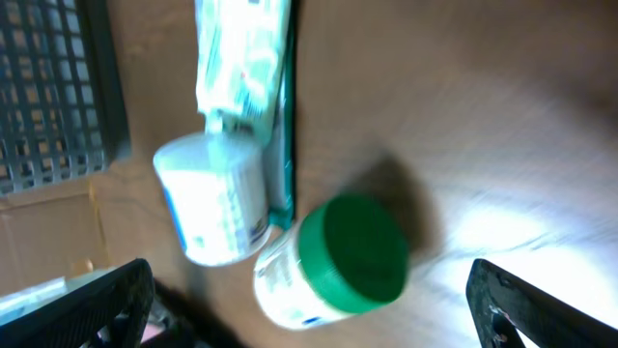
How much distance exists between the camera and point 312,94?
0.752ft

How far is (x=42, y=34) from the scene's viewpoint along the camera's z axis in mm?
442

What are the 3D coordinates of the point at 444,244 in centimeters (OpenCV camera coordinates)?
(7.9, 4.1, 17.9)

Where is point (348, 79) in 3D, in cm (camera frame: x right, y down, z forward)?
(2.7, -6.1, 20.5)

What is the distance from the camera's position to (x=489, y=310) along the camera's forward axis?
0.270ft

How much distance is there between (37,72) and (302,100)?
1.428ft

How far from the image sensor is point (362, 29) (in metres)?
0.191

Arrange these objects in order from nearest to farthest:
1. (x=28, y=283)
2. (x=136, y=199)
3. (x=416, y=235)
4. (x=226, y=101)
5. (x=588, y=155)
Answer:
(x=588, y=155)
(x=416, y=235)
(x=226, y=101)
(x=136, y=199)
(x=28, y=283)

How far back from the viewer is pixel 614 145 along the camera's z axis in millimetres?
123

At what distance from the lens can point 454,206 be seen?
0.562 feet

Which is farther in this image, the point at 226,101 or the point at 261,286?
the point at 226,101

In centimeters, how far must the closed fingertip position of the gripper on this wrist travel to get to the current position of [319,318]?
9.3

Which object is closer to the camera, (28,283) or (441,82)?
(441,82)

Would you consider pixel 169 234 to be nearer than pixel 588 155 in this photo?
No

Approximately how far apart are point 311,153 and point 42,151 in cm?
44.1

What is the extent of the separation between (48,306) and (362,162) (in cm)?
17.3

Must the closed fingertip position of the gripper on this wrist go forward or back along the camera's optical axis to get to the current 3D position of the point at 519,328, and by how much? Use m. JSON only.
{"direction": "back", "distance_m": 0.022}

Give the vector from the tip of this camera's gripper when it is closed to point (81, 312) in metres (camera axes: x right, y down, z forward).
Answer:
(-0.050, -0.004, -0.026)

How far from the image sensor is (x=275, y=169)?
0.839 ft

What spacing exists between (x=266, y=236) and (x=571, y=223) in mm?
200

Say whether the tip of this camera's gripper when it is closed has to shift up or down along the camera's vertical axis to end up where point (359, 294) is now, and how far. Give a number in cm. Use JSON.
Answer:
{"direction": "down", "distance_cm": 2.5}

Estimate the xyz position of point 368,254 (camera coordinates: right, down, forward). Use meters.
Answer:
(0.034, 0.044, 0.169)

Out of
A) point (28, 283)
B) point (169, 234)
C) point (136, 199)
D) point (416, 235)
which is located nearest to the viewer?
point (416, 235)

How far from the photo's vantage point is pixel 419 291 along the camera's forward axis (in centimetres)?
19.6

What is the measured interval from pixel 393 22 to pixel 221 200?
15.4 centimetres

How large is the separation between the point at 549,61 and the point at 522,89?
14 millimetres

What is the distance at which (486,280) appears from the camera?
0.083 metres
